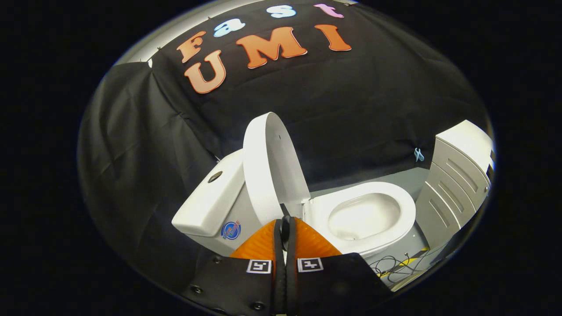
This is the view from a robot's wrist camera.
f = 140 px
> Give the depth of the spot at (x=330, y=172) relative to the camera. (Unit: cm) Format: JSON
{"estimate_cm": 111.1}
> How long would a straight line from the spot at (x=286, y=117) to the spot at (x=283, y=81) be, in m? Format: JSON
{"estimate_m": 0.268}
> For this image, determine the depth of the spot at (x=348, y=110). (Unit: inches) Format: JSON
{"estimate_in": 31.2}
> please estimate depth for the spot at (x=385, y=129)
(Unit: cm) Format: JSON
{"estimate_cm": 82.4}
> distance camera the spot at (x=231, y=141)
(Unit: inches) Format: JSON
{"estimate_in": 40.3}
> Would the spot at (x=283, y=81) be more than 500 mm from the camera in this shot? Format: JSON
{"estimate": true}
